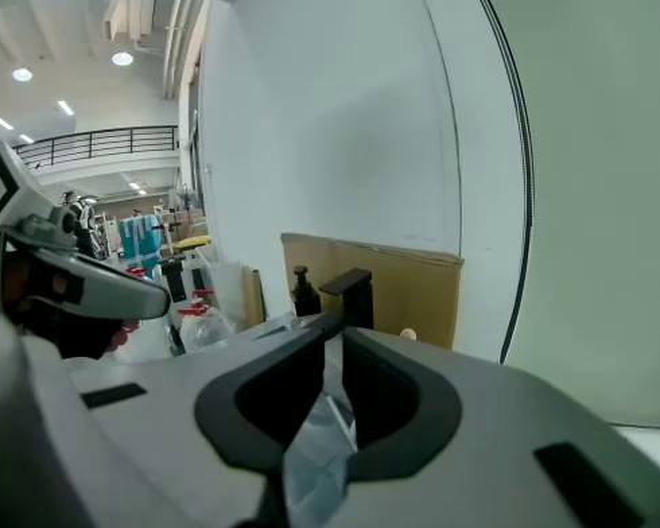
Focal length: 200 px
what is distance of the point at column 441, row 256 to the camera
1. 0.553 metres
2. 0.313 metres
2
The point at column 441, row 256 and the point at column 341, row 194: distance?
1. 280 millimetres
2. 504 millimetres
1
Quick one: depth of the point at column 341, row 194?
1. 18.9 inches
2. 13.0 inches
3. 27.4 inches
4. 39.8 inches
1
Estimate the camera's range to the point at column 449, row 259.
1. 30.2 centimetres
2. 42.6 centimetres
1
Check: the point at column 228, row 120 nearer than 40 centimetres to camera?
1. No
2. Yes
1
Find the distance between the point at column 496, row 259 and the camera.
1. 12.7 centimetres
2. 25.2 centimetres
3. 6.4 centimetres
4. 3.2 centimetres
2
